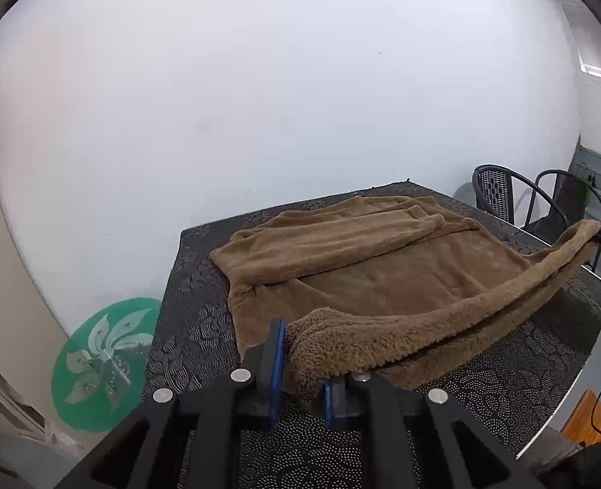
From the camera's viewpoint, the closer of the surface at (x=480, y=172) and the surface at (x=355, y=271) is the surface at (x=355, y=271).
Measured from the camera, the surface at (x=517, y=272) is 0.306 metres away.
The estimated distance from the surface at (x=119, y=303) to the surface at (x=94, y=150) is 0.489 metres.
